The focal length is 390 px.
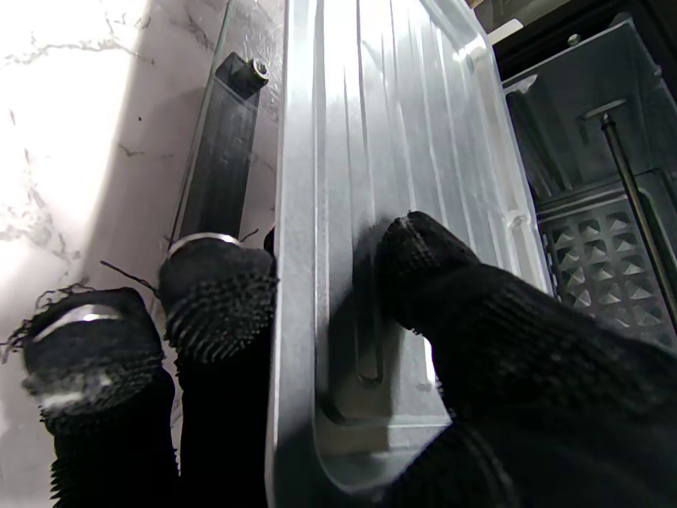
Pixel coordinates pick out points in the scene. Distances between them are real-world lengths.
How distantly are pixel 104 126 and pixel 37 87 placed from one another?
0.023 metres

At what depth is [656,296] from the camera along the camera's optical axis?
0.976ft

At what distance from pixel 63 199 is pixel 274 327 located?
3.86 inches

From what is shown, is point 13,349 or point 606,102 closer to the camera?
point 13,349

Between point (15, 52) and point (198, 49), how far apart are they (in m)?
0.086

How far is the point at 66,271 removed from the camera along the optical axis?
0.121m

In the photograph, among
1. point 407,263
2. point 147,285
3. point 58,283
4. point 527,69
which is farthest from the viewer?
point 527,69

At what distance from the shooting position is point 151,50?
170 millimetres

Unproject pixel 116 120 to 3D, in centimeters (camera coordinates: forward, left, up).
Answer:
(14.8, 8.8, 5.3)

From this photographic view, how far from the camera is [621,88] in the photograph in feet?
0.846

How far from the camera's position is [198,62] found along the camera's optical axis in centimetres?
19.1

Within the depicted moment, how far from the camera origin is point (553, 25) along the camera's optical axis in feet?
0.772

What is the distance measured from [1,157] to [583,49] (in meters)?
0.293

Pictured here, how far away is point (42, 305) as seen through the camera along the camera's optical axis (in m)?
0.113

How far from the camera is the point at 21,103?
0.403ft

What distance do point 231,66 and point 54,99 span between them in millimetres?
73

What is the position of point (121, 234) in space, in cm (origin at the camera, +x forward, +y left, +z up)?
(13.8, 8.0, 0.7)

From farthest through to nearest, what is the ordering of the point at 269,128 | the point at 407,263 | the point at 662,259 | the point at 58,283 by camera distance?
1. the point at 662,259
2. the point at 269,128
3. the point at 58,283
4. the point at 407,263

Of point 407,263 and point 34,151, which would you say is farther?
point 34,151

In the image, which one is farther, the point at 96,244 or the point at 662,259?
the point at 662,259

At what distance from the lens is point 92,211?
132 mm

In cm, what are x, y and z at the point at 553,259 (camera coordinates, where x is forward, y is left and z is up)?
(35.8, -19.5, -0.6)
